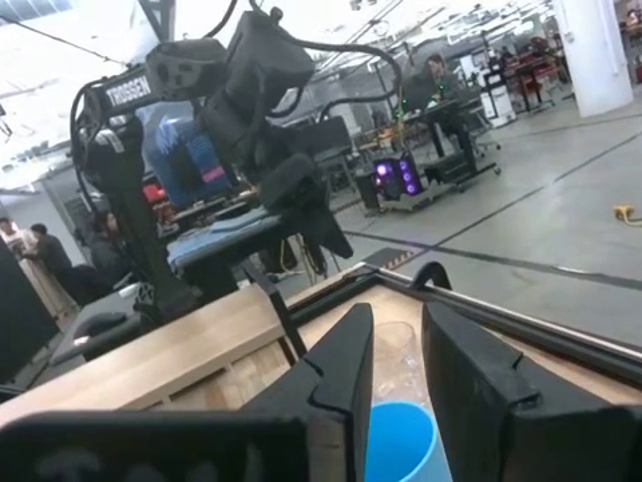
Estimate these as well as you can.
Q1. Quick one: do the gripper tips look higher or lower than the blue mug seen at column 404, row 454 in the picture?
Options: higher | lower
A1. higher

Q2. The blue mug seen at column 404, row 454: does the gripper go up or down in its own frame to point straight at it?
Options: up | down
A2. down

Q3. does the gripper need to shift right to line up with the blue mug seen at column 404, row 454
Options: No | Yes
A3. Yes

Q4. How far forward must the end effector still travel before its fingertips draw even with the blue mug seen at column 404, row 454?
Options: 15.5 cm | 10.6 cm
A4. 15.5 cm

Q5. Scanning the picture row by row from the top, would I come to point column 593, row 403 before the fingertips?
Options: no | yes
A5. no

